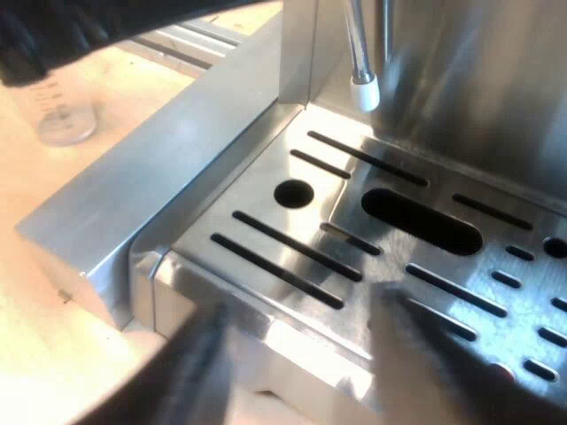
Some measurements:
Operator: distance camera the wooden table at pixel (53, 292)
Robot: roughly 291 millimetres
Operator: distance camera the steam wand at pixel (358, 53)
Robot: roughly 236 millimetres
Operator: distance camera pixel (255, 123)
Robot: roughly 291 millimetres
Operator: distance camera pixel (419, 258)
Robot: roughly 226 millimetres
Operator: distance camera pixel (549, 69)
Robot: roughly 207 millimetres
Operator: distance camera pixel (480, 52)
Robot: roughly 217 millimetres
